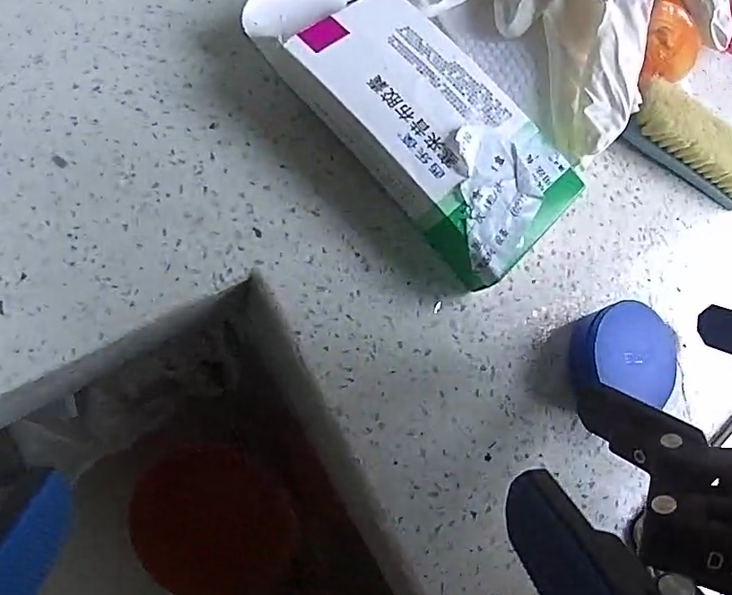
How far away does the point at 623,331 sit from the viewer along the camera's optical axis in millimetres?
186

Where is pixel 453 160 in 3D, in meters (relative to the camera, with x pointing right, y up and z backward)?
(0.029, 0.045, -0.175)

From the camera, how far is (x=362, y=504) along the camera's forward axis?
17.2cm

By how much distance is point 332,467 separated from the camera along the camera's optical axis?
181mm

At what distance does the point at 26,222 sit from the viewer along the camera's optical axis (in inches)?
6.37

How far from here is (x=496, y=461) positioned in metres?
0.182

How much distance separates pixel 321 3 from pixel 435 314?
12.2 centimetres

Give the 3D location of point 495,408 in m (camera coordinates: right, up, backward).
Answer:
(0.046, -0.038, -0.187)

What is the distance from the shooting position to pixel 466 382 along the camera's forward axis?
7.33 inches

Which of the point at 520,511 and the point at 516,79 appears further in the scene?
the point at 516,79

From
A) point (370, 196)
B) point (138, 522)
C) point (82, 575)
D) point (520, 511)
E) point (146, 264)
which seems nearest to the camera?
point (520, 511)

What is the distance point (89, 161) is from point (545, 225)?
0.531 ft

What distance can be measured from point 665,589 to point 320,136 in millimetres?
178

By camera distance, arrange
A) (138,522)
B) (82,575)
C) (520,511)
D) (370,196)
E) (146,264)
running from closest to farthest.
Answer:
(520,511) < (146,264) < (370,196) < (138,522) < (82,575)

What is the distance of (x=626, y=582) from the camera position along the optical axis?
0.072m

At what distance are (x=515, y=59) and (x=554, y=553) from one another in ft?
0.610

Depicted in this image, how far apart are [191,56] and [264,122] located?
4.3 centimetres

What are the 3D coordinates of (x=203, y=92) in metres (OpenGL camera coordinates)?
(-0.060, 0.078, -0.191)

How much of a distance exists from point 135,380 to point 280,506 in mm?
271

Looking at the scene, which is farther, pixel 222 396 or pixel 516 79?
pixel 222 396

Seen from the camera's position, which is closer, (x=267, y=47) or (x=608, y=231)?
(x=267, y=47)

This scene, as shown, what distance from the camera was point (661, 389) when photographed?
183 millimetres

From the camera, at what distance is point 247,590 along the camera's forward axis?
2.131 ft
